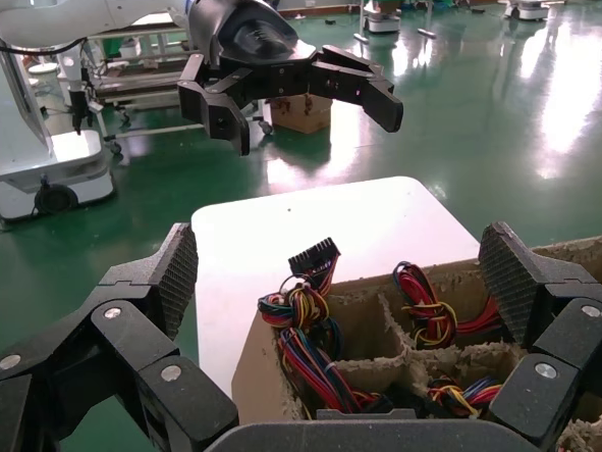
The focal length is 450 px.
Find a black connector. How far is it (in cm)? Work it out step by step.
Pixel: (308, 262)
Edges: (291, 271), (336, 247)
Size in the image = √((336 - 291)² + (271 - 247)²) = 51 px
True size ≈ 5.0 cm
Depth = focal length × true size / size in the image = 450 × 5.0 / 51 = 44.1 cm
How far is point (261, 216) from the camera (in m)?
1.011
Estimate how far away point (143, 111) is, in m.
3.444
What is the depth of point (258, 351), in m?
0.395
